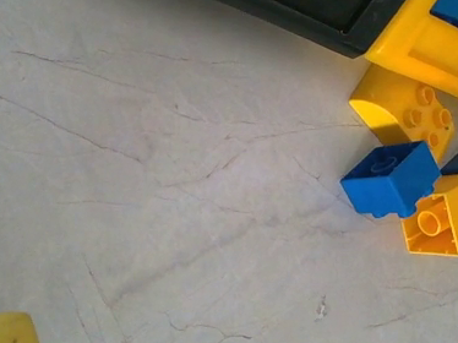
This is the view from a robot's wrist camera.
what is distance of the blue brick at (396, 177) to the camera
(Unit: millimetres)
approx. 209 mm

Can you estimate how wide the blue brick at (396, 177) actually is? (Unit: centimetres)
approx. 4.3 cm

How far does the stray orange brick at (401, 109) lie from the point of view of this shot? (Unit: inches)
approx. 9.2 in

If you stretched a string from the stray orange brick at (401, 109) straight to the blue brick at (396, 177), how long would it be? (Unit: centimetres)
approx. 4.0 cm

